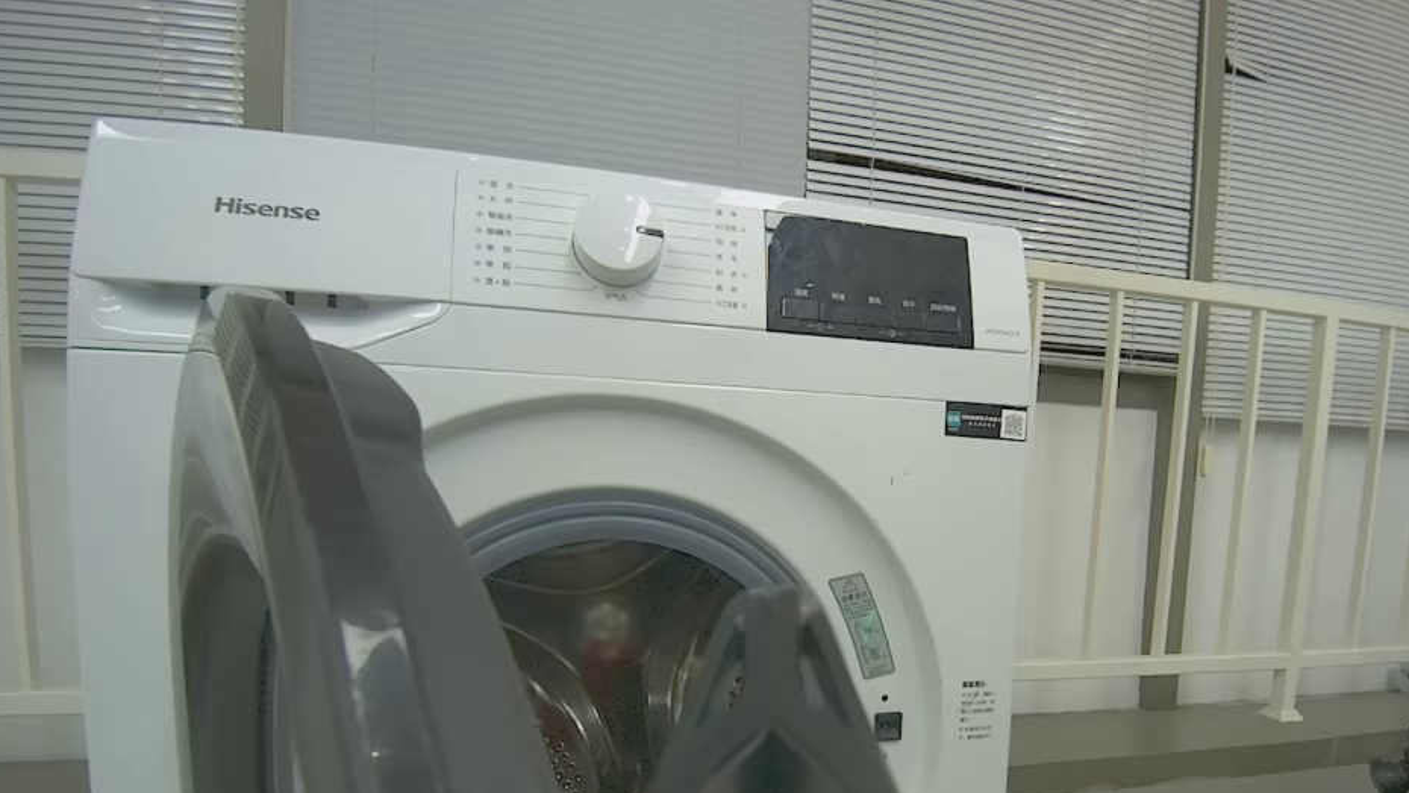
The control panel width?
(A) 27 millimetres
(B) 15 millimetres
(C) 46 millimetres
(D) 81 millimetres
(D) 81 millimetres
I'd like the distance from the camera to the control panel.
(A) 1069 millimetres
(B) 2308 millimetres
(C) 495 millimetres
(C) 495 millimetres
